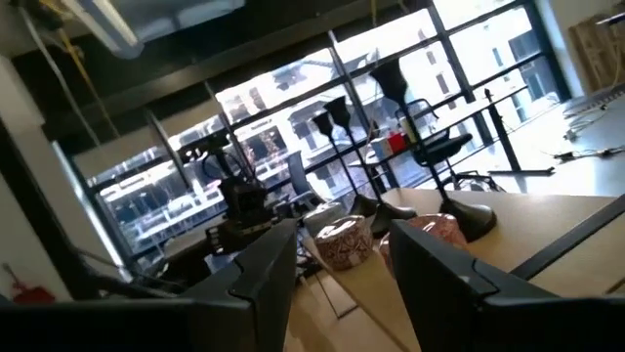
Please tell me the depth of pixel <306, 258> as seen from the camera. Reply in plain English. The depth of pixel <306, 258> is 0.81 meters.
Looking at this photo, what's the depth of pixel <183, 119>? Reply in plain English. Relative to the camera, pixel <183, 119> sits at a depth of 3.26 meters.
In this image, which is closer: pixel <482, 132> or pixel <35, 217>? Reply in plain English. Between pixel <482, 132> and pixel <35, 217>, the one more in the foreground is pixel <35, 217>.
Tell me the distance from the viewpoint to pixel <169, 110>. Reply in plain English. From the lens, pixel <169, 110> is about 3.22 meters away.
